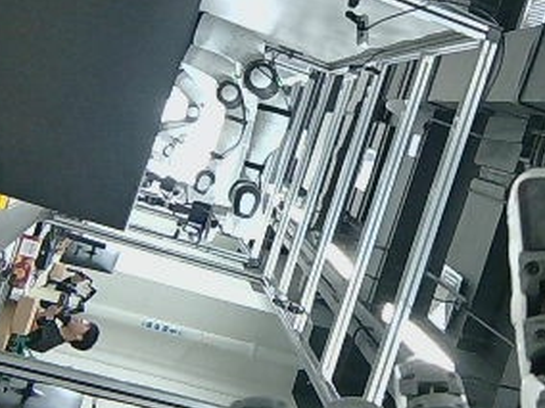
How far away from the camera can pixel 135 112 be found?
72.7cm

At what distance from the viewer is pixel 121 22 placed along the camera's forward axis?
0.72m

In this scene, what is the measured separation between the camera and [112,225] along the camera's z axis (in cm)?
73.6

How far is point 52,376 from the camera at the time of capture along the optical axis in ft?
7.57

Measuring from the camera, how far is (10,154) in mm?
729

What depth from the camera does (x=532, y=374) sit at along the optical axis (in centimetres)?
18.7

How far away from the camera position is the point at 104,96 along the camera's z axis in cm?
72.5
